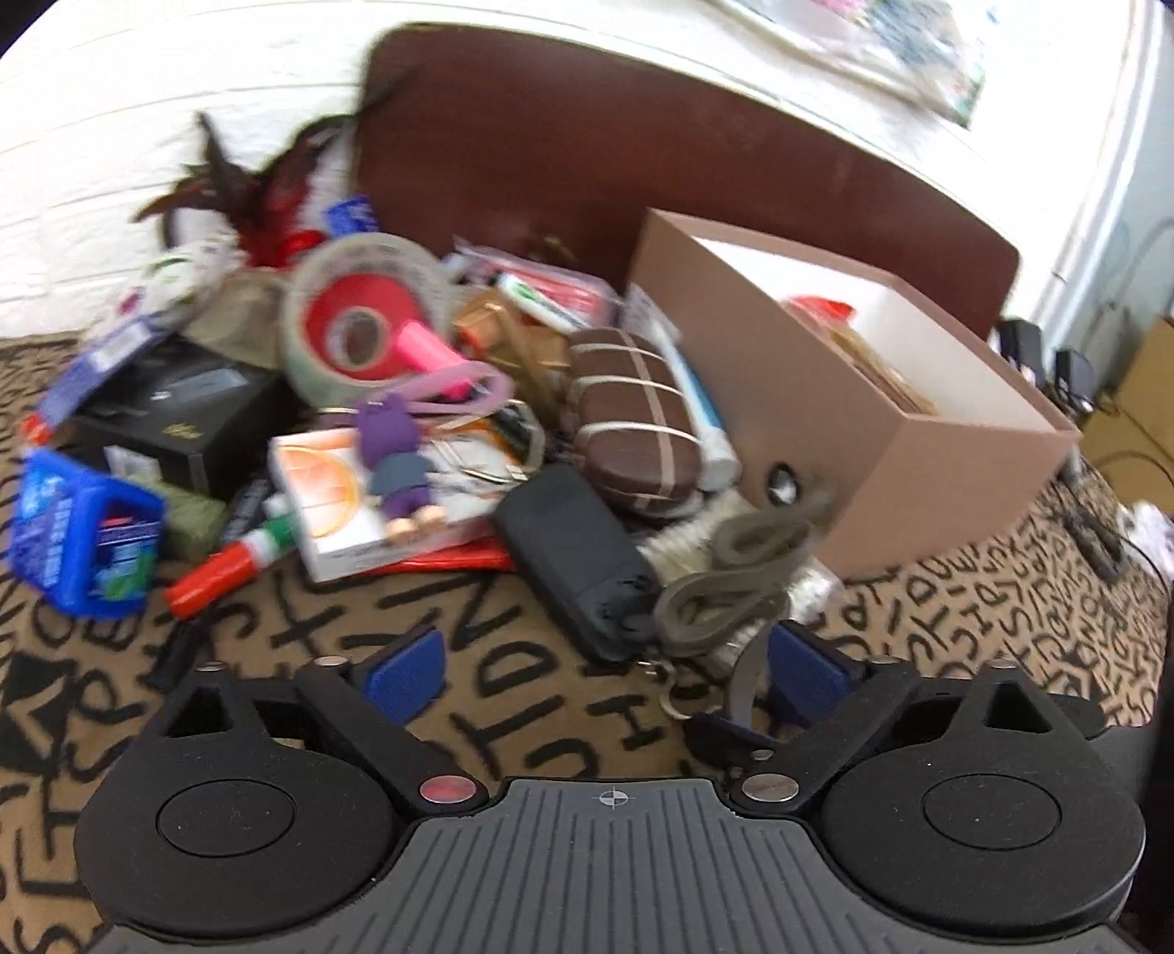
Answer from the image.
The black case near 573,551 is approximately 4.7 centimetres in width.
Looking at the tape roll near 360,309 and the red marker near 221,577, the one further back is the tape roll.
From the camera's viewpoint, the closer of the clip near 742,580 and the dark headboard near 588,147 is the clip.
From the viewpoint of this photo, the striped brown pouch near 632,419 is 25.6 centimetres away.
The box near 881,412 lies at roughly 20.8 centimetres from the camera.
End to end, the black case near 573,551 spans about 8.3 centimetres.
